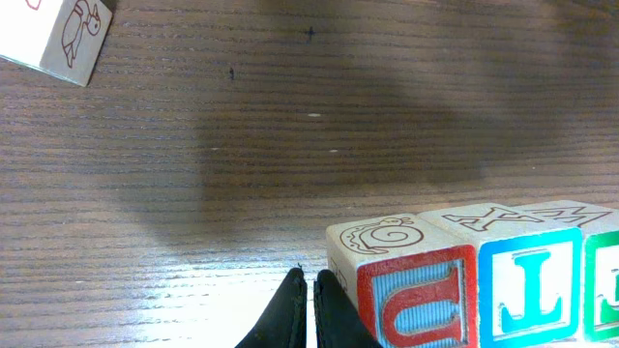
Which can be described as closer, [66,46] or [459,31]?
[66,46]

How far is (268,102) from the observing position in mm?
132

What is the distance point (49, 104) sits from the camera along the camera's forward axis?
117 mm

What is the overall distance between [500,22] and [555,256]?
4.56 inches

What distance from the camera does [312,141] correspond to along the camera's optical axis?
137mm

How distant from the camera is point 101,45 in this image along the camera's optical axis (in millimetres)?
118

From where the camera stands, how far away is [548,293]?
3.72 inches

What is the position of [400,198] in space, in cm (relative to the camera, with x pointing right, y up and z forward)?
(4.2, -1.1, 14.6)

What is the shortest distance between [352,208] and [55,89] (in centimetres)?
12.7

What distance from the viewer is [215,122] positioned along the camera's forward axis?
0.129 metres

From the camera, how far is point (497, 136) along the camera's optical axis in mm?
154

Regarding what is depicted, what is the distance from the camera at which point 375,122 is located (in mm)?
142

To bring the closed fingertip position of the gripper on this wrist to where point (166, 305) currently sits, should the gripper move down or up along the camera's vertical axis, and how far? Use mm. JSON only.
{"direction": "down", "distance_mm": 20}

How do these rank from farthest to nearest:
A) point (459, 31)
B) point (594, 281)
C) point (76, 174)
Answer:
point (459, 31) > point (76, 174) > point (594, 281)

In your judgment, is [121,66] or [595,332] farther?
[121,66]

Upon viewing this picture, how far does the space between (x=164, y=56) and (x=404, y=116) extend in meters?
0.105

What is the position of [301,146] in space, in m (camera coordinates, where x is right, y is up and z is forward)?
(-0.004, 0.012, 0.136)

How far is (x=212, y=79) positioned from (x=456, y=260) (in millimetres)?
110

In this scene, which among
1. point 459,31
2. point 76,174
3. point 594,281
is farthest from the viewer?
point 459,31

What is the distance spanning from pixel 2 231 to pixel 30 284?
0.022m

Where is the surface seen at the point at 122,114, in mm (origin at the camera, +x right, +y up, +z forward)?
(-74, 24, 122)

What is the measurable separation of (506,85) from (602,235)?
3.39 inches

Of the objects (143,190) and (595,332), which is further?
(143,190)

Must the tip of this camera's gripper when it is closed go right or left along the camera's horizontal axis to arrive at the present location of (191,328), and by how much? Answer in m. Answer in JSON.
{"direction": "left", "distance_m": 0.050}

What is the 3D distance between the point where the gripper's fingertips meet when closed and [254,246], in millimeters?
45

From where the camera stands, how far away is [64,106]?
11.8 centimetres

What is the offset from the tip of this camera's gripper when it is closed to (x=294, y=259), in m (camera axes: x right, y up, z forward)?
(-0.006, -0.003, 0.043)
